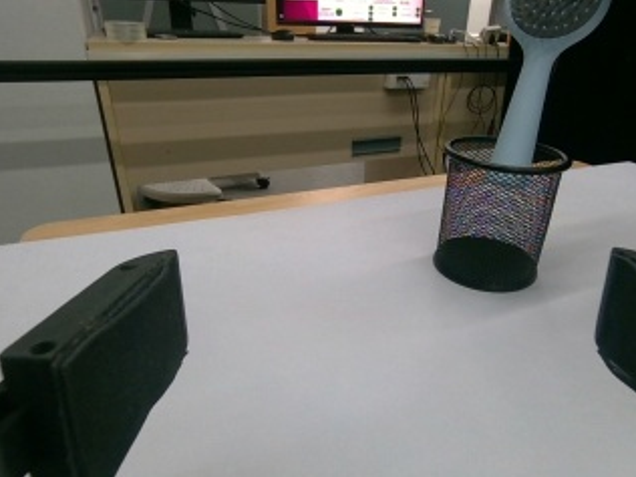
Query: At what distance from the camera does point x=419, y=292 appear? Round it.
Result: Looks like 0.32 meters.
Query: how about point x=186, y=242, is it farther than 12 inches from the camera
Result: yes
